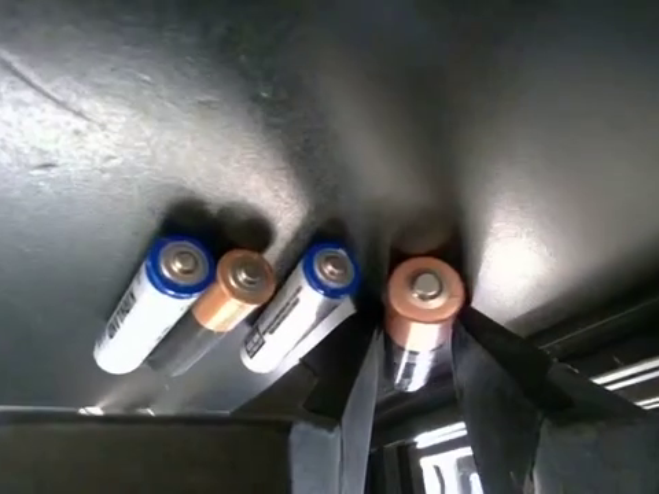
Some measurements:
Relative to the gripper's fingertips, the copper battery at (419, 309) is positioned zero centimetres right, one centimetre up and two centimetres back.
